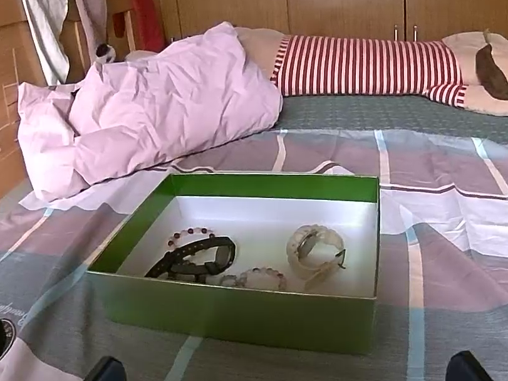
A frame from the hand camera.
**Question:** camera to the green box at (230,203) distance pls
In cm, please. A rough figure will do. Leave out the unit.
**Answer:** 50

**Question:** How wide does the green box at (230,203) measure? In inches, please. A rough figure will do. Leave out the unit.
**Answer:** 11

